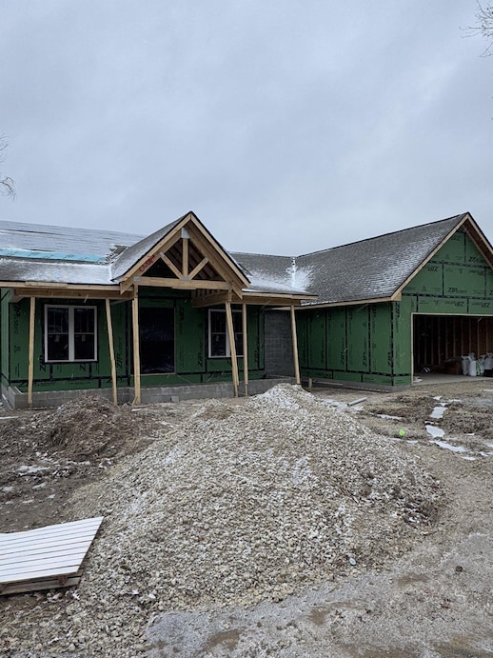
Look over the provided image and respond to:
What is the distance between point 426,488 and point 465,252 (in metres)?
14.4

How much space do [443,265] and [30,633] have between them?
17.1m

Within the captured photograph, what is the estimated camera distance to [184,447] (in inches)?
240

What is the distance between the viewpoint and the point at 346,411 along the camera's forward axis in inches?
440

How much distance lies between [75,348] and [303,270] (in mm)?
12351

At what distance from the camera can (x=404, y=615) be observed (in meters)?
3.35

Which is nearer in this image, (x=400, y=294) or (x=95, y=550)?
(x=95, y=550)

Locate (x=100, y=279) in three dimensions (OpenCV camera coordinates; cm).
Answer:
(-365, -123, 1254)

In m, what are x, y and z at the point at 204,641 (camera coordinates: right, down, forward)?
(-0.26, 1.94, 3.08)

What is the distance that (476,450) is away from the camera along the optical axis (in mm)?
7849

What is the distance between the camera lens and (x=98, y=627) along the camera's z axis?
321 cm

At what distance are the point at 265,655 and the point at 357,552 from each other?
1.54 metres

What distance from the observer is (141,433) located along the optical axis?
8570 millimetres

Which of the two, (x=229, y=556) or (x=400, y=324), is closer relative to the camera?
(x=229, y=556)

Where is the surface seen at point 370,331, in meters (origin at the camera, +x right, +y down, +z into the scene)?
(4.14, 0.10, 16.70)

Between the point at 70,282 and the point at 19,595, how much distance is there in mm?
9105

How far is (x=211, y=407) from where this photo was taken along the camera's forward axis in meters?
8.02

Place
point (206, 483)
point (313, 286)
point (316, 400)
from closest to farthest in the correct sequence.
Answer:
1. point (206, 483)
2. point (316, 400)
3. point (313, 286)

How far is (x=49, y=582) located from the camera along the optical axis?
12.0ft

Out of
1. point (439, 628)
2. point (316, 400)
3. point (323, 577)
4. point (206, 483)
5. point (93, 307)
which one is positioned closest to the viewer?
point (439, 628)

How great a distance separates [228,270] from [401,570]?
393 inches

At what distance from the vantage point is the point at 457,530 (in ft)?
15.6
